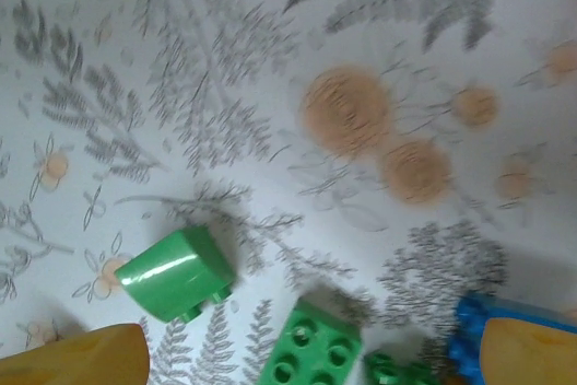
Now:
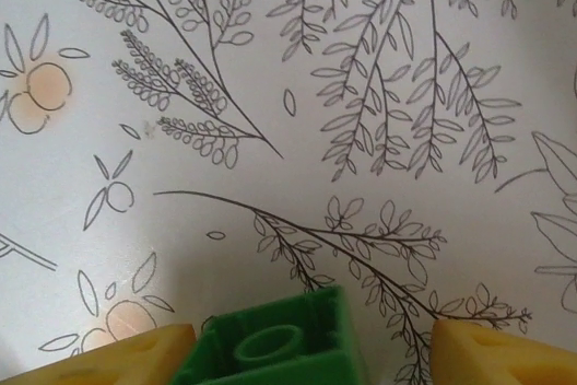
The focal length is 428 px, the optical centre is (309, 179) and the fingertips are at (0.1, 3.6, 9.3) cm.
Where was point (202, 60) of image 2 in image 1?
[124, 137]
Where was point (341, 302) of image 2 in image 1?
[210, 233]
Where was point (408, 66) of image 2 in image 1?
[215, 116]
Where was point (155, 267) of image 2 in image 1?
[121, 238]
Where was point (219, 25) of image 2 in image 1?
[128, 119]
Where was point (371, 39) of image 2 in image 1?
[195, 109]
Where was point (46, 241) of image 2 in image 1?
[67, 239]
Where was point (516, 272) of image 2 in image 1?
[289, 198]
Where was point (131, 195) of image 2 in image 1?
[103, 207]
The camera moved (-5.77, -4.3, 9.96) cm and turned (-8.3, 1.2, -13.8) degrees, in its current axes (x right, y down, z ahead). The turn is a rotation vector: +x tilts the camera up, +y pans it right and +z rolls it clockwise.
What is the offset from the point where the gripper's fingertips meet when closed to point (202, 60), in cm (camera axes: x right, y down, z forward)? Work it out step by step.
Same point in image 1: (124, 137)
Lens distortion: small
With the camera's turn undone = (124, 137) rotated by (8.3, -1.2, 13.8) degrees = (131, 26)
Disparity in x = 131 - 202 = -71 px
Pixels from centre = 131 - 309 = -178 px
Depth = (focal length * move right - pixels from centre * move ahead) / disparity = (428 * (-5.77) - (-178) * 9.96) / (-71) = (-2469.56 - (-1772.88)) / (-71) = -696.68 / (-71) = 9.8 cm
Right of the camera = (x - centre x) * depth / focal length = (202 - 309) * 9.8 / 428 = -2.5 cm
Down from the camera = (y - centre y) * depth / focal length = (60 - 179) * 9.8 / 428 = -2.7 cm
From the fingertips = (right, down, depth) - fingertips = (-2.5, -2.7, 9.8) - (0.1, 3.6, 9.3) = (-2.6, -6.3, 0.5) cm
Would the fingertips close on that exact spot? no
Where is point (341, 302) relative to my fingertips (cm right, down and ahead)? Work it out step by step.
Same point in image 1: (210, 233)
Lens distortion: small
With the camera's turn undone = (210, 233) rotated by (8.3, -1.2, 13.8) degrees = (198, 145)
Disparity in y = 145 - 302 = -157 px
Pixels from centre = 145 - 179 = -34 px
Depth = (focal length * move down - pixels from centre * move ahead) / disparity = (428 * (-4.3) - (-34) * 9.96) / (-157) = (-1840.4 - (-338.64)) / (-157) = -1501.76 / (-157) = 9.6 cm
Right of the camera = (x - centre x) * depth / focal length = (341 - 309) * 9.6 / 428 = 0.7 cm
Down from the camera = (y - centre y) * depth / focal length = (302 - 179) * 9.6 / 428 = 2.8 cm
From the fingertips = (right, down, depth) - fingertips = (0.7, 2.8, 9.6) - (0.1, 3.6, 9.3) = (0.6, -0.8, 0.3) cm
Would the fingertips close on that exact spot? maybe
